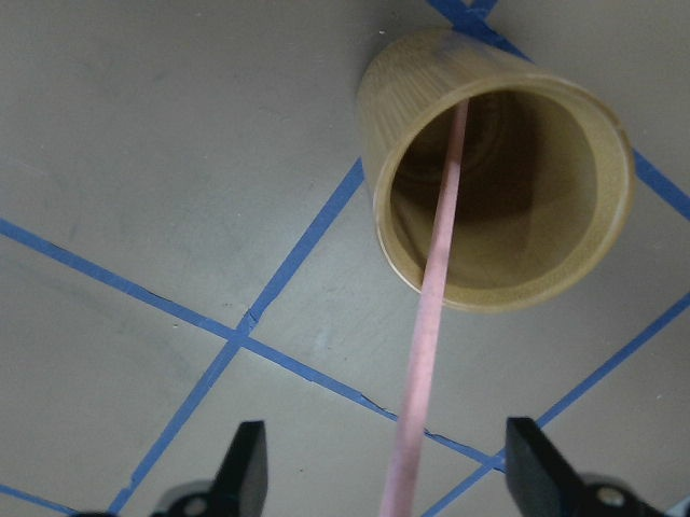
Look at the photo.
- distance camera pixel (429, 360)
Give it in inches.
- ~6 in.
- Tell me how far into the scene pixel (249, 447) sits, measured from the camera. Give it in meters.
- ~0.13 m.
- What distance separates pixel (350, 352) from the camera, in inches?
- ~14 in.
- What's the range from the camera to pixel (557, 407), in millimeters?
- ~389 mm.
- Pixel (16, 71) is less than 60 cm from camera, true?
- Yes.
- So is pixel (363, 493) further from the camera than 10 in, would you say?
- Yes.
